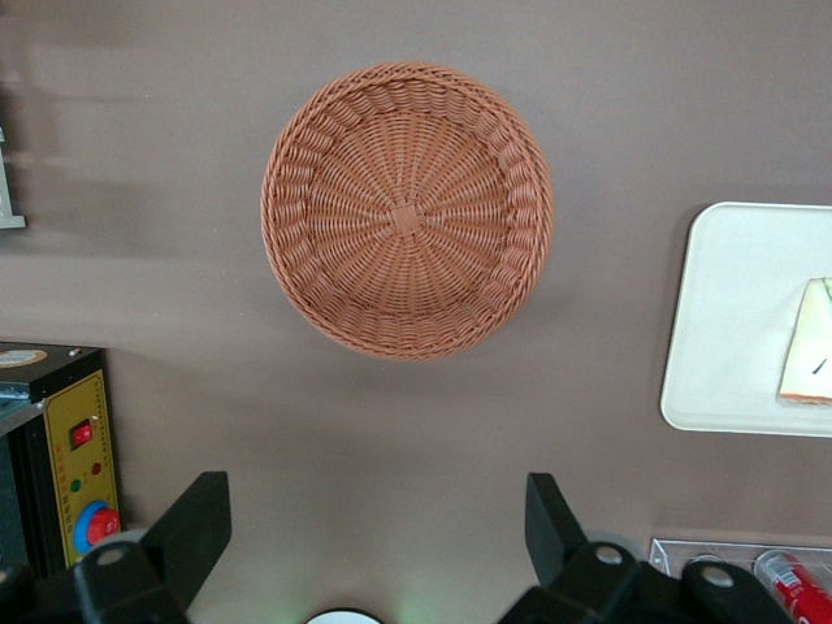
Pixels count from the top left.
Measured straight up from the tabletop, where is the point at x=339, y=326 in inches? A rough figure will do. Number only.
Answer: 2
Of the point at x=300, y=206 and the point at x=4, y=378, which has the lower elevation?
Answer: point at x=300, y=206
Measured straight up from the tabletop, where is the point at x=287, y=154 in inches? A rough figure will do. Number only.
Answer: 2
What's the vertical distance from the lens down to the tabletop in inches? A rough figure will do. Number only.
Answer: 22
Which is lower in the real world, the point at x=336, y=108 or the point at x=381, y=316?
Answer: point at x=381, y=316
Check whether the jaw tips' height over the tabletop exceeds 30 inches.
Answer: No
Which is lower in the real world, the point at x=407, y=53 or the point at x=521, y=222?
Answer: point at x=407, y=53
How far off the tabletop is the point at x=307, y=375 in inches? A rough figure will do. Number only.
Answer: 0
